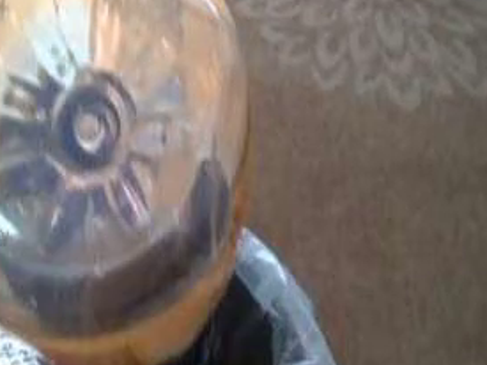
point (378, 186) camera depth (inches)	25.2
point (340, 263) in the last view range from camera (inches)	22.9
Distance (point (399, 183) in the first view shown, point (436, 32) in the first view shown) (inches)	8.9
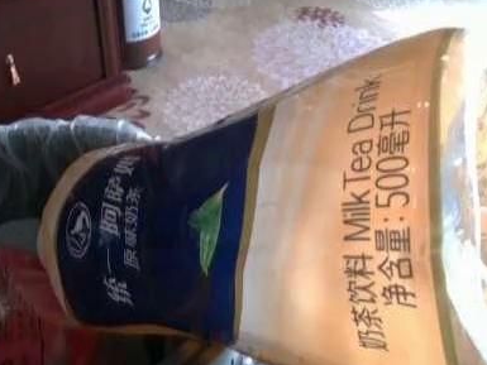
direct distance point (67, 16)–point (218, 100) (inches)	17.1
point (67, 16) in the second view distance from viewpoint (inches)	39.6
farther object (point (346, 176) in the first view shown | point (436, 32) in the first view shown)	point (436, 32) in the first view shown
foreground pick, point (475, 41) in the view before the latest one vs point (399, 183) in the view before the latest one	point (399, 183) in the view before the latest one
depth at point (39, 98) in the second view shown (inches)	40.0
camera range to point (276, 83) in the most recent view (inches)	51.1
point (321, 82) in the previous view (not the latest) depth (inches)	28.7
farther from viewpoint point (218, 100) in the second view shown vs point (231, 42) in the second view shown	point (231, 42) in the second view shown
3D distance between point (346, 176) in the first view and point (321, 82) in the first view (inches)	4.8
